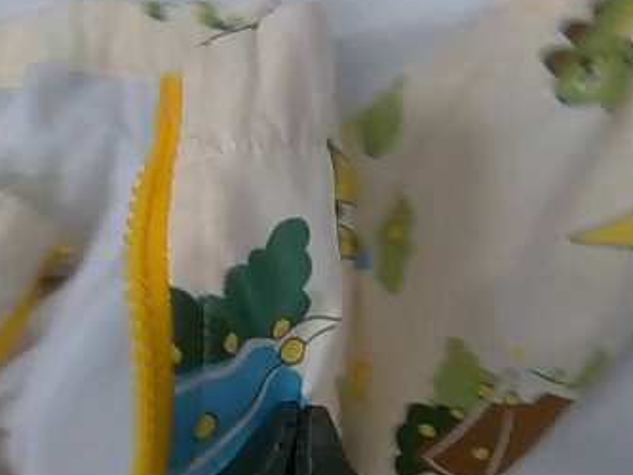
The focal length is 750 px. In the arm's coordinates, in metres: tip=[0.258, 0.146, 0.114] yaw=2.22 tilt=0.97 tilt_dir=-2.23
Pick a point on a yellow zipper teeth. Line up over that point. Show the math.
Yellow zipper teeth: at (153, 263)
Where the gripper would land: (393, 407)
Error right in the picture ~ -0.041 m
Error up in the picture ~ 0.035 m
Picture right, in the arm's axes = (cos(yaw), sin(yaw)) = (cos(2.22), sin(2.22)) = (-0.605, 0.797)
Picture up, in the arm's axes = (-sin(yaw), cos(yaw)) = (-0.797, -0.605)
Move = error right * picture right + error up * picture up = -0.041 * (-0.605, 0.797) + 0.035 * (-0.797, -0.605) = (-0.003, -0.054) m
Goal = tip + move = (0.258, 0.146) + (-0.003, -0.054) = (0.255, 0.092) m
Distance to move = sqrt((-0.003)**2 + (-0.054)**2) = 0.054 m
Already lined up (within 0.02 m)? 0.054 >= 0.02, so no
